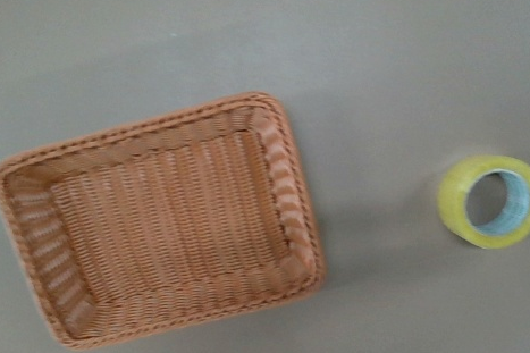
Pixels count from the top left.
Suppose the brown basket seen at (168, 221) exactly fills one box and the tape exactly fills another. Which box holds the brown basket seen at (168, 221), the bigger box or the smaller box?
=> the bigger box
Turning the camera which way, left or right, would fail to move the tape toward the centre of the frame?
=> left
If the brown basket seen at (168, 221) must end up exactly halfway across the photo, which way does it travel, left or right?
=> right
